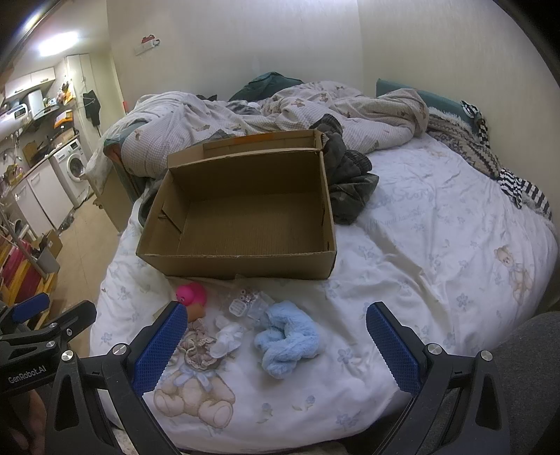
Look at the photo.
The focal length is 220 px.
### What's the distance from my viewpoint to the empty cardboard box at (245, 217)? (Use "None" if it's out of view.)
roughly 39.8 centimeters

### Kindly provide the distance between pixel (438, 227) and the fluffy light-blue cloth at (288, 337). (Use "None" if it's out of view.)
roughly 36.1 centimeters

